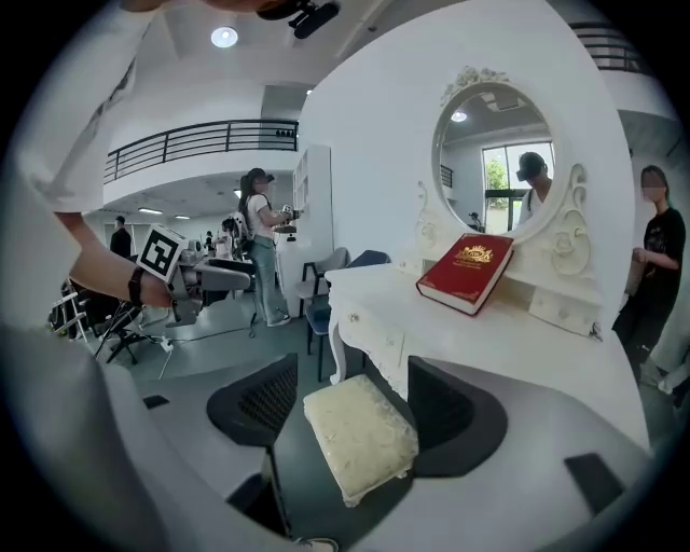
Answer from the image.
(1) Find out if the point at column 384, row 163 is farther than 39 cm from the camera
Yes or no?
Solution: yes
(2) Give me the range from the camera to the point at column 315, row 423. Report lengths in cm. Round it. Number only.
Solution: 39
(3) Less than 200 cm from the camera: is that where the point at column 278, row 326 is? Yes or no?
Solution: yes
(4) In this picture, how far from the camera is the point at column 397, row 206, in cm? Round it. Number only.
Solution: 85
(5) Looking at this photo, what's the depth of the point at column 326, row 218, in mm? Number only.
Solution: 1718
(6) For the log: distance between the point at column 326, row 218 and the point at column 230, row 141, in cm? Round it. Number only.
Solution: 331
